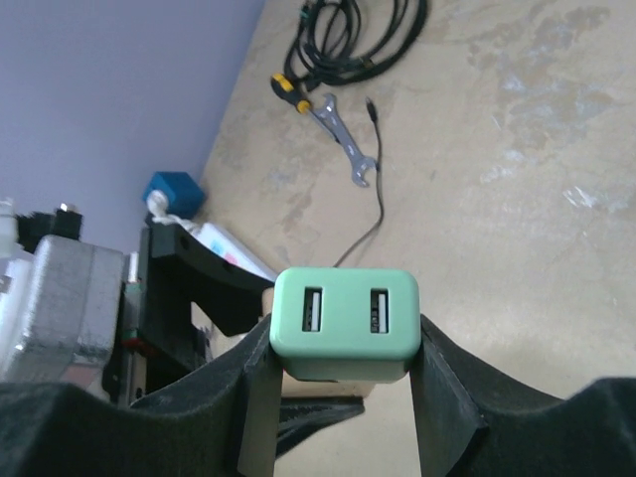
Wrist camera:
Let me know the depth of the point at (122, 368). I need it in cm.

Somewhere near 18.3 cm.

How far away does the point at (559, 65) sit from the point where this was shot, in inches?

Somewhere near 13.8 in.

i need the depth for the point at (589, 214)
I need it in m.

About 0.300 m.

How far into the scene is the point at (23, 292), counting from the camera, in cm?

Close to 13.3 cm.

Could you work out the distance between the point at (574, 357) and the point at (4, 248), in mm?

318 mm

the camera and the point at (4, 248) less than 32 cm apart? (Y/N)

Y.

